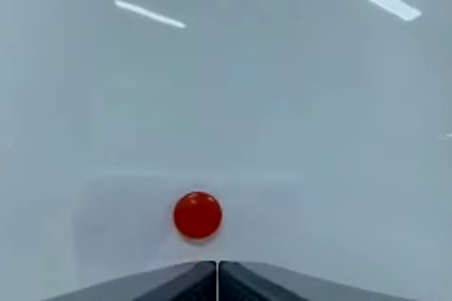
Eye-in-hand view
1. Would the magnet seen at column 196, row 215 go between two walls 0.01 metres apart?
no
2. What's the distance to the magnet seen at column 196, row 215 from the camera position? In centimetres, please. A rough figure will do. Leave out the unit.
18
